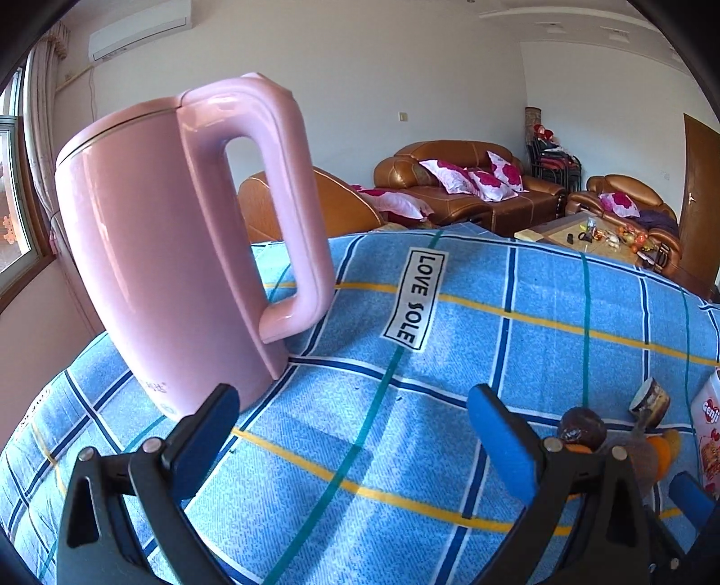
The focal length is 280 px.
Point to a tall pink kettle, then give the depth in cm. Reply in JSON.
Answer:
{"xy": [180, 252], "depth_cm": 12.5}

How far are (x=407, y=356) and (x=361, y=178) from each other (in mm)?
2262

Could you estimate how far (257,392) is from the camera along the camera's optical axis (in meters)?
0.194

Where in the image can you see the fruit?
(582, 427)

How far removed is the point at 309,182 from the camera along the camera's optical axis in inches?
5.08

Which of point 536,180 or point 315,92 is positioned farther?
point 536,180

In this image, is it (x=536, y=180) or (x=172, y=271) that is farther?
(x=536, y=180)

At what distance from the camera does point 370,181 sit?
2.207m

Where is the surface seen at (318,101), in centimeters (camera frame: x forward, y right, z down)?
(166.5, -25.8, -158.4)

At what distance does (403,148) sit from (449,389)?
252.9 centimetres

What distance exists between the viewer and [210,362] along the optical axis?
159 mm

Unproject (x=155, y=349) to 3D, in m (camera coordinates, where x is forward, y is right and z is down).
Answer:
(0.136, -0.120, 0.025)

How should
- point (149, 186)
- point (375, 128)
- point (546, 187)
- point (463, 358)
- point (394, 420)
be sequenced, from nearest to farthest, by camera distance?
point (149, 186) → point (394, 420) → point (463, 358) → point (375, 128) → point (546, 187)

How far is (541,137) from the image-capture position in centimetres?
244.9

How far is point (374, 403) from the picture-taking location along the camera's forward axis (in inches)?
6.78

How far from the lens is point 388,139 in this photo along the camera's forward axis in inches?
82.26

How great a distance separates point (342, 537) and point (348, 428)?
0.234 ft

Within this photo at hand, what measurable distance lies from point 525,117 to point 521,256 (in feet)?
14.384

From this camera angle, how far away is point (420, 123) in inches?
83.82
